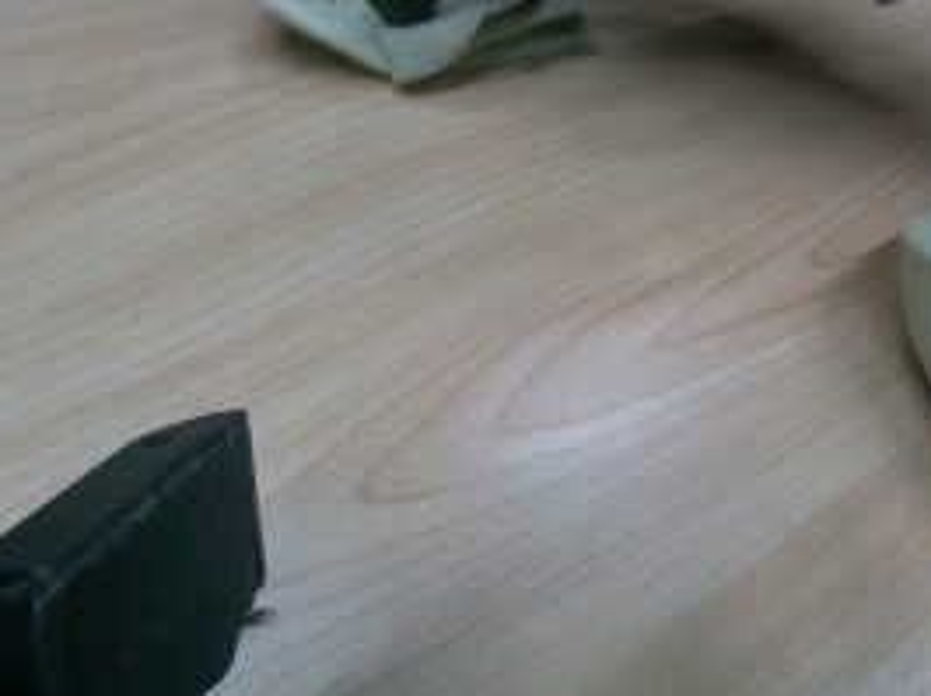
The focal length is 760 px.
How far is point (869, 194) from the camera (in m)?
0.198
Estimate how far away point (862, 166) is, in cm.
20.5
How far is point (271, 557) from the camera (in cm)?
12.3
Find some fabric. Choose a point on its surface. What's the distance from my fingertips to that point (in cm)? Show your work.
Where the fingertips would meet: pixel (611, 470), depth ≈ 11.4 cm
Fabric: pixel (439, 43), depth ≈ 19.9 cm
Forward = object depth − fingertip depth = 19.9 − 11.4 = 8.5 cm
Right of the fingertips ≈ -3.8 cm
Down from the fingertips ≈ -10.6 cm
Distance = √(forward² + right² + down²) = √(8.5² + (-3.8)² + (-10.6)²) = 14.1 cm
